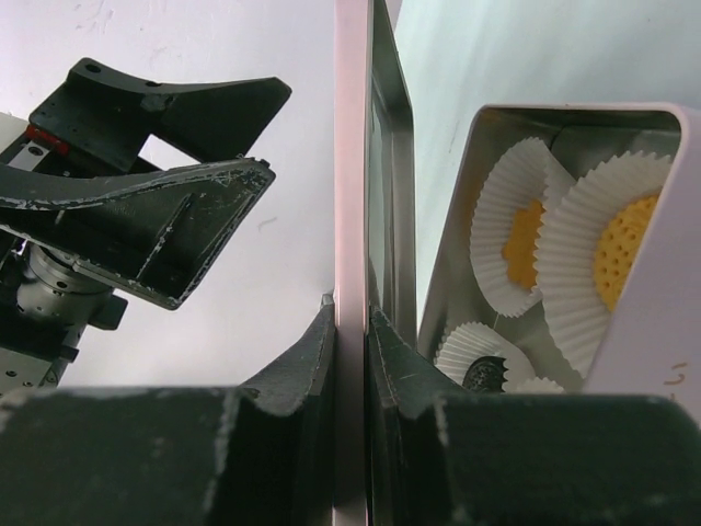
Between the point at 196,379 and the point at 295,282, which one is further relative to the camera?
the point at 196,379

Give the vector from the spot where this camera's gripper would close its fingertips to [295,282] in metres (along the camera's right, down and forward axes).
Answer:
(-0.100, 0.011, 0.570)

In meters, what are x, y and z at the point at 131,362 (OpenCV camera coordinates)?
(-0.389, 0.168, 0.739)

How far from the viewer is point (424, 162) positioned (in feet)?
1.262

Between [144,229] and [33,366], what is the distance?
158 millimetres

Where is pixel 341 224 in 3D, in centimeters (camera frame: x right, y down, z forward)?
(-0.4, -1.1, 11.6)

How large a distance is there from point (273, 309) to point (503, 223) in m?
0.570

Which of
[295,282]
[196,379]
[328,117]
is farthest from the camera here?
[196,379]

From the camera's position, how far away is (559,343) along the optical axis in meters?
0.166

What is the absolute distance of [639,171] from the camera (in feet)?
0.472

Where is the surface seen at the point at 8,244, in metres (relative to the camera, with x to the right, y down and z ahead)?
(-0.203, -0.012, 0.248)

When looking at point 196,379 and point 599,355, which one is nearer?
point 599,355

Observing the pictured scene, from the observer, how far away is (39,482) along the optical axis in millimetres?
30

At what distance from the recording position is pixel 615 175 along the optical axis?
0.152 metres

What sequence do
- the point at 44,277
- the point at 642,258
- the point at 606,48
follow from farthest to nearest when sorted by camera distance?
the point at 44,277, the point at 606,48, the point at 642,258

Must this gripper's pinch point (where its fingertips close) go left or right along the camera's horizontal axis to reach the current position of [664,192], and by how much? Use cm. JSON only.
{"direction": "right", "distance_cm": 7.9}

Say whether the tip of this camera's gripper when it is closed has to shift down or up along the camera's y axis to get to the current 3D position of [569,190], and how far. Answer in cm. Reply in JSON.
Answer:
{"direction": "up", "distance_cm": 4.7}

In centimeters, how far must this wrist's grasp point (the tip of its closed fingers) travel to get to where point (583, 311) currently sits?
9.2

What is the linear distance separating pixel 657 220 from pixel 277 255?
613 mm

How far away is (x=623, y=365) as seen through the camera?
0.406 feet

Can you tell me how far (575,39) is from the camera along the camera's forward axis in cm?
21.4

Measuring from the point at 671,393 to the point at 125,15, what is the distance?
2.013ft

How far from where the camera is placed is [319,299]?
29.33 inches

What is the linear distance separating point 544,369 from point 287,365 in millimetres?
140

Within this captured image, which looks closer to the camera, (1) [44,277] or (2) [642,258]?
(2) [642,258]

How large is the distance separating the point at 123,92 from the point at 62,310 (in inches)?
5.52

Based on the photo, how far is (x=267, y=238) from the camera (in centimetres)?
66.8
